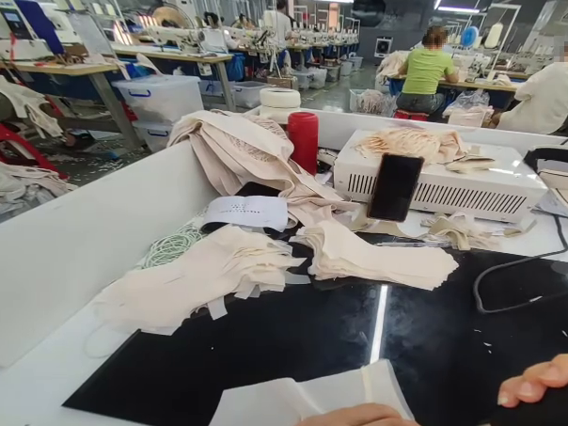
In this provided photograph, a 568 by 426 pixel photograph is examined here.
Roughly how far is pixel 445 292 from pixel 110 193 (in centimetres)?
47.6

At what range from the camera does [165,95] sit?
2331mm

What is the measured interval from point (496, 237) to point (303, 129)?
46.6 centimetres

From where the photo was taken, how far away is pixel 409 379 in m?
0.26

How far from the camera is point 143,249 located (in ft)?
1.55

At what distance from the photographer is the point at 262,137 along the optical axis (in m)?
0.60

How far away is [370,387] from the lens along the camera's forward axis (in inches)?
9.63

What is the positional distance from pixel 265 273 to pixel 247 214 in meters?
0.16

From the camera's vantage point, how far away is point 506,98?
269.3cm

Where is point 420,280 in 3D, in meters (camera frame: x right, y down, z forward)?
(0.194, 0.126, 0.375)

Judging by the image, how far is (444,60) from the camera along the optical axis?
2419 mm

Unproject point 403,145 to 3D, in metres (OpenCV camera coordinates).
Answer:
(0.218, -0.162, 0.537)

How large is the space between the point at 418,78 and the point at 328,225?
268.5 centimetres

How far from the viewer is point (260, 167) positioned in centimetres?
56.7

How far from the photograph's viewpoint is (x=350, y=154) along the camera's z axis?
604mm

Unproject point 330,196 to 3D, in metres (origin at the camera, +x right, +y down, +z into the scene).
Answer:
(0.090, -0.040, 0.557)

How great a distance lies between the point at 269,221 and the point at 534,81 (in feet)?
8.94

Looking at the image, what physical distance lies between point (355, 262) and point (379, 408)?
229 mm
